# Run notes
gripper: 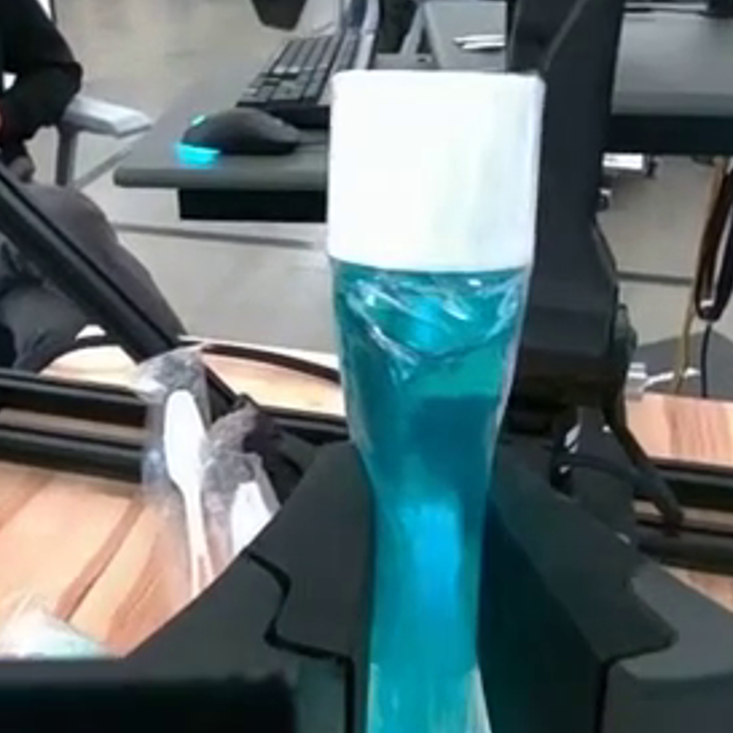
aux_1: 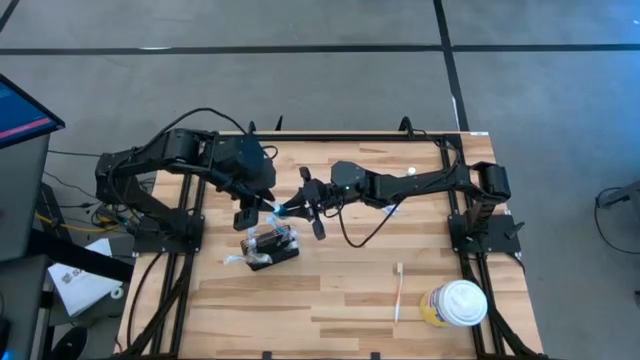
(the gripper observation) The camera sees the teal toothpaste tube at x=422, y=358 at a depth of 88 millimetres.
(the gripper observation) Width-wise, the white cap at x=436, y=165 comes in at 21 millimetres.
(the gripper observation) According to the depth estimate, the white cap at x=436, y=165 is 85 millimetres from the camera.
